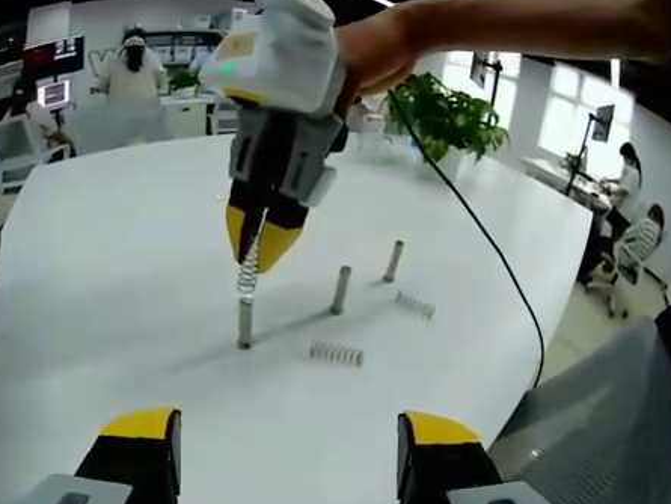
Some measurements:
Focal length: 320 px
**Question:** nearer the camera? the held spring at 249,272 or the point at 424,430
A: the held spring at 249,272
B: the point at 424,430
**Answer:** B

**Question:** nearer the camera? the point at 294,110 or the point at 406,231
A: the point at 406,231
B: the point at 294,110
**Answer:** B

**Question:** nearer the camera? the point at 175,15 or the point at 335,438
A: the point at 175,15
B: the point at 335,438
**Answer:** B

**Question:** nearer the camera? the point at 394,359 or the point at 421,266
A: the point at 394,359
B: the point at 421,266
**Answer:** A

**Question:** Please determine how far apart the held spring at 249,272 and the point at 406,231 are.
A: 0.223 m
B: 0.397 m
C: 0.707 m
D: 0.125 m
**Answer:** B

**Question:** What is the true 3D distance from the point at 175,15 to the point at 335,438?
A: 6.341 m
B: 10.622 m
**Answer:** A

